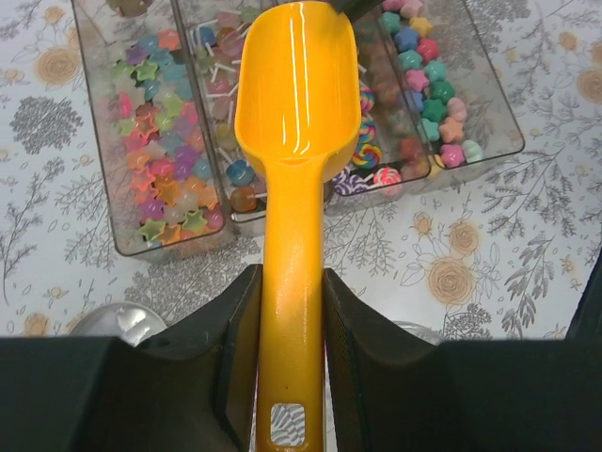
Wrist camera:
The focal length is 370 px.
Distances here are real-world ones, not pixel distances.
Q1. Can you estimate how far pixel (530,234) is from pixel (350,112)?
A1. Roughly 25.7 cm in a straight line.

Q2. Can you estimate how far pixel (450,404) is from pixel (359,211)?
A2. Roughly 30.3 cm in a straight line.

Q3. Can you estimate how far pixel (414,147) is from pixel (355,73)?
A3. Roughly 16.6 cm in a straight line.

